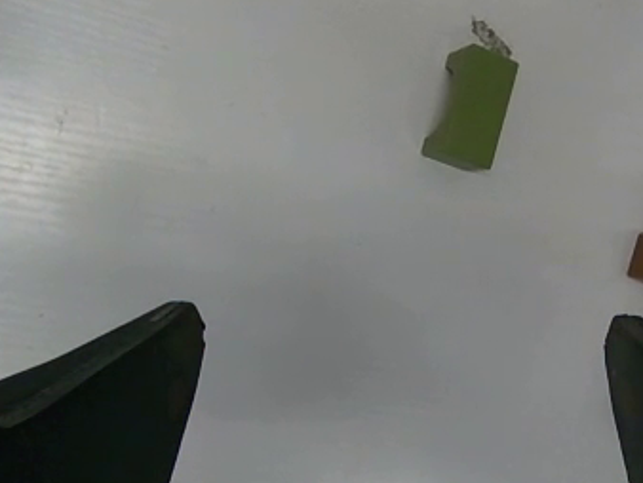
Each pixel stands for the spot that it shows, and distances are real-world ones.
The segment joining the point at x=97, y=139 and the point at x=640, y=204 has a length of 31.4 centimeters.
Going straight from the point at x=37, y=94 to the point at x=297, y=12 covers 12.8 centimeters.
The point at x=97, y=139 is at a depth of 36.4 centimeters.
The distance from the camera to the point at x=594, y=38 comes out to 43.2 centimeters.
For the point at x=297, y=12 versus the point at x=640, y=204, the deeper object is the point at x=640, y=204.
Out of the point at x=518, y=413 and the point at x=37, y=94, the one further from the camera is the point at x=518, y=413.
